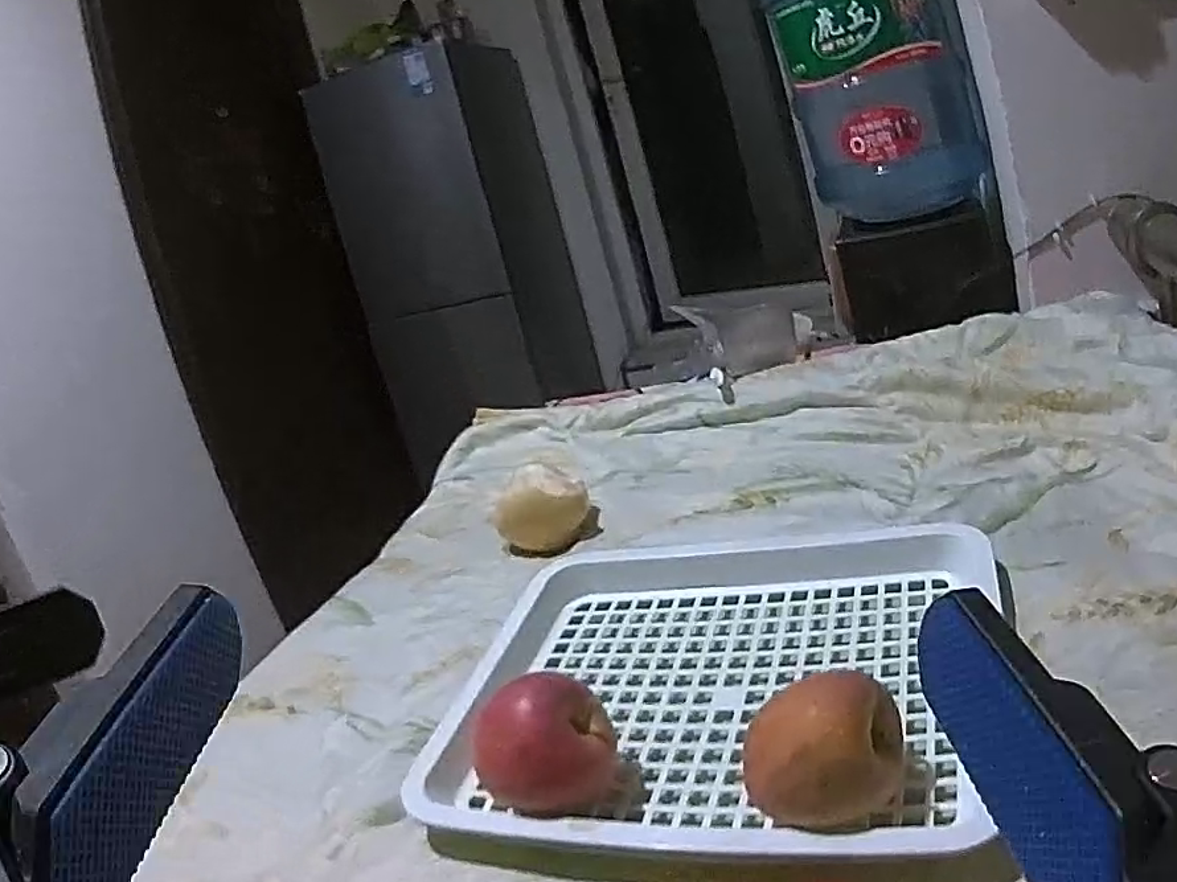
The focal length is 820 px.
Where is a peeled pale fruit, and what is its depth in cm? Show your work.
Pixel: (540, 504)
Edges: (498, 537), (584, 484)
Apparent span = √((584 − 498)² + (537 − 484)²) = 101 px
True span ≈ 8.7 cm
Depth = focal length × true span ÷ apparent span = 820 × 8.7 ÷ 101 = 70.6 cm
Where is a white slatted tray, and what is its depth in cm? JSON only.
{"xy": [963, 561], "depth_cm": 46.3}
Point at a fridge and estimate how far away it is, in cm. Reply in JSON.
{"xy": [447, 217], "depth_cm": 224.4}
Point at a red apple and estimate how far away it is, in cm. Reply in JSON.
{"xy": [546, 742], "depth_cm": 35.7}
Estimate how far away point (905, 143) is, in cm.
96.1
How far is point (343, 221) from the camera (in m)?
2.35
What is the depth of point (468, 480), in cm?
88.6
